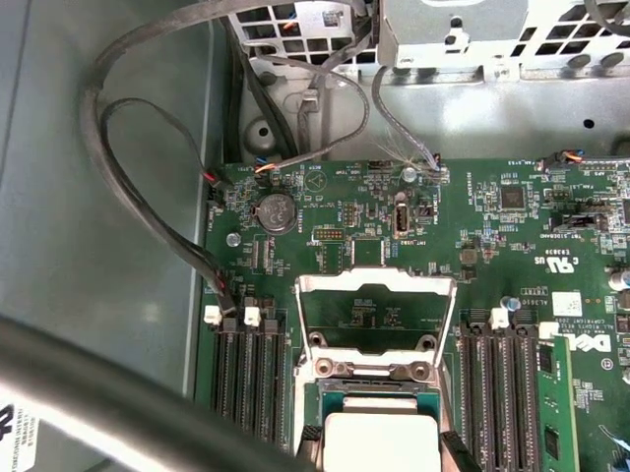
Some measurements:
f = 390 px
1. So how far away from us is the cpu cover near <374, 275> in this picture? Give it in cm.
14.4 cm
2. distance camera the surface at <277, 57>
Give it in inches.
8.1 in
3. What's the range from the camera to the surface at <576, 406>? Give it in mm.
180 mm
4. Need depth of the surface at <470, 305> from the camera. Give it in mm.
192 mm
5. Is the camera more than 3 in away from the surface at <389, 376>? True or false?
true
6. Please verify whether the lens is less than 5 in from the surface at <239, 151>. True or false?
false
